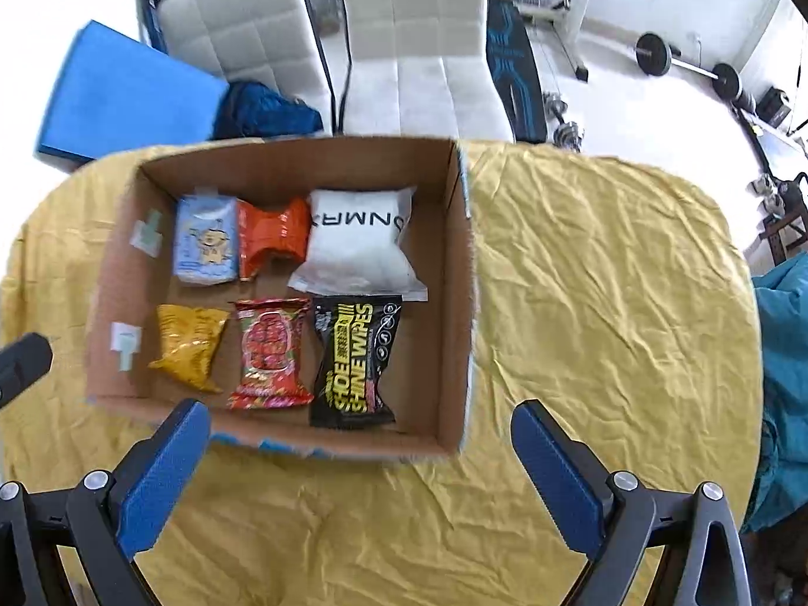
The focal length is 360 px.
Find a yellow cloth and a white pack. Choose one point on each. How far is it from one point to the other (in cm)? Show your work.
Yellow cloth: at (598, 311), depth: about 33.1 cm
White pack: at (362, 246), depth: about 31.2 cm
Gap in the image plane: about 26.2 cm
Depth gap = 33.1 - 31.2 = 1.9 cm
Straight-line distance = sqrt(gap in the image plane^2 + depth gap^2) = sqrt(26.2^2 + 1.9^2) = 26.3 cm
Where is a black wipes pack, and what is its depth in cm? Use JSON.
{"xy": [356, 364], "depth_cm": 31.6}
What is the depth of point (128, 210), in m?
0.32
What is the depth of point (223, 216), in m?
0.37
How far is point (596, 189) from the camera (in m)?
0.36
